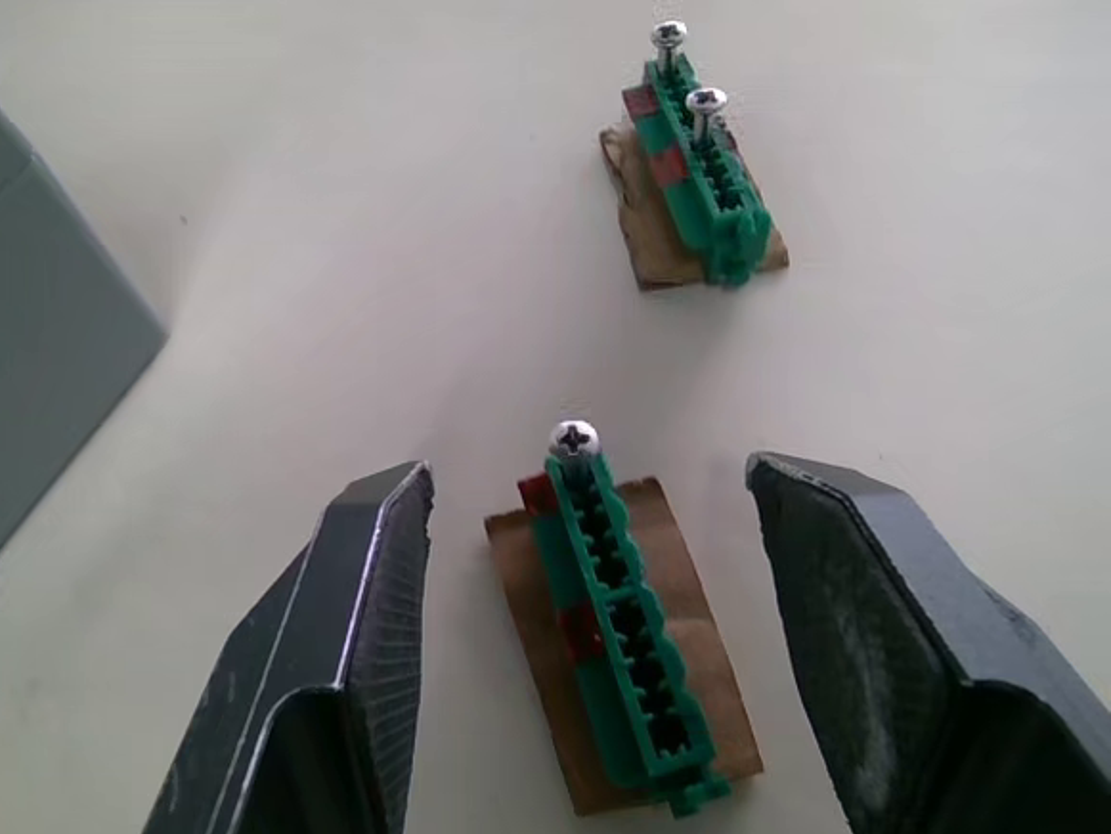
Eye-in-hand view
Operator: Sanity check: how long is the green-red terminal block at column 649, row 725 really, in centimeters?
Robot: 4.5
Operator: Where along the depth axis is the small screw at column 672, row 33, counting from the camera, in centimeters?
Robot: 13.2
